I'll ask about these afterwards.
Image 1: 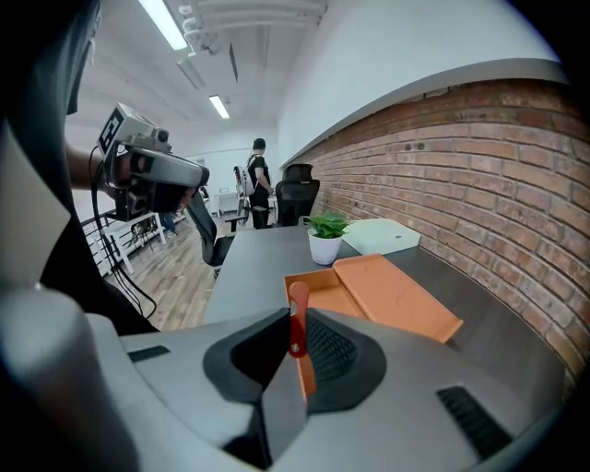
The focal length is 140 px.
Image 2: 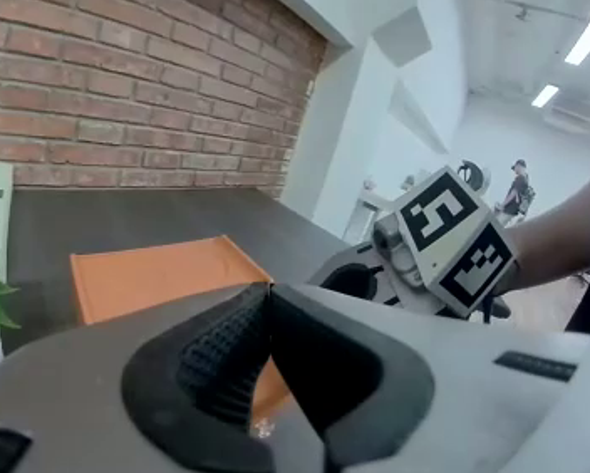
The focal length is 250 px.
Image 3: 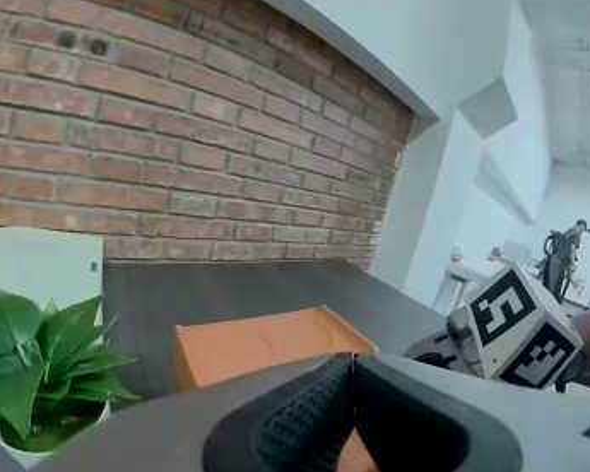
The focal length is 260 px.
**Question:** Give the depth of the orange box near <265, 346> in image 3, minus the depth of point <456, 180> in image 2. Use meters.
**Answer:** 0.16 m

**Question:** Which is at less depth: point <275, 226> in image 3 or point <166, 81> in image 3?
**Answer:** point <166, 81> in image 3

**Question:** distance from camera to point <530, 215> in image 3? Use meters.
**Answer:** 2.89 m

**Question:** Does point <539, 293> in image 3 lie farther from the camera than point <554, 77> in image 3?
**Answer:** no

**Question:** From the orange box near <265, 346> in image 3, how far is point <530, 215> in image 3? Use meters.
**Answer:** 4.43 m

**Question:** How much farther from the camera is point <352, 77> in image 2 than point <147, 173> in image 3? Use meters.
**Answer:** 0.30 m

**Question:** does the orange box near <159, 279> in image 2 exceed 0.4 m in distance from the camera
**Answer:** no

